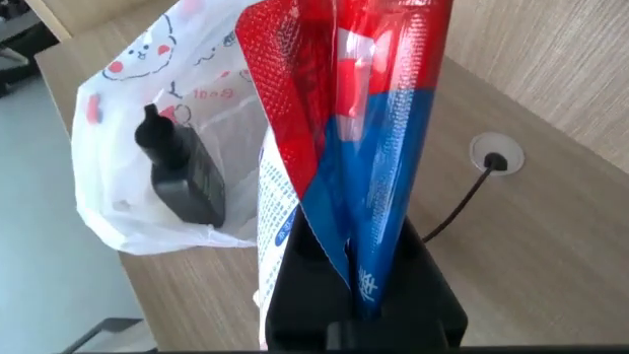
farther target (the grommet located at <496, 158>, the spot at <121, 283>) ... The spot at <121, 283>
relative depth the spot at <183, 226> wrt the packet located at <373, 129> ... 9 inches
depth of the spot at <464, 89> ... 17 inches
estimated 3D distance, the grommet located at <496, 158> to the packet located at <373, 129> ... 14 inches
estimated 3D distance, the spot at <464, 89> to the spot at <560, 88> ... 4 inches
